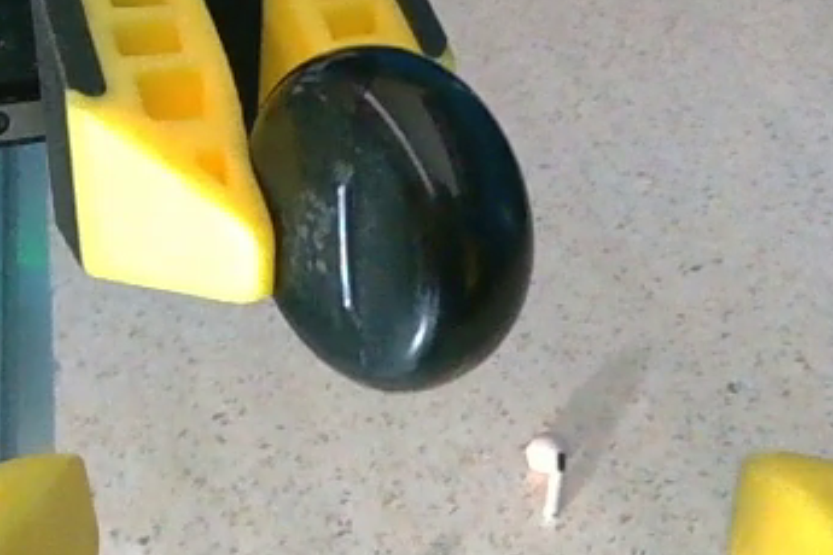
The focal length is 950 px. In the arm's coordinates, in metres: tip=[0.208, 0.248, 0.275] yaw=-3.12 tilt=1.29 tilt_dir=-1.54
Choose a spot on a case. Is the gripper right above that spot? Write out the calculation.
Case: at (394, 215)
Going straight down, the gripper lands: below the image
Offset right in the image ≈ -0.001 m
Offset up in the image ≈ 0.036 m
Image right, in the arm's axes = (cos(yaw), sin(yaw)) = (cos(-3.12), sin(-3.12)) = (-1.000, -0.022)
Image up, in the arm's axes = (-sin(yaw), cos(yaw)) = (0.022, -1.000)
Move = offset right × image right + offset up × image up = -0.001 × (-1.000, -0.022) + 0.036 × (0.022, -1.000) = (0.002, -0.036) m
Goal = tip + move = (0.208, 0.248) + (0.002, -0.036) = (0.210, 0.212) m
Distance to move = √(0.002² + (-0.036)²) = 0.036 m
Lined up (within 0.02 m)? 0.036 ≥ 0.02, so no
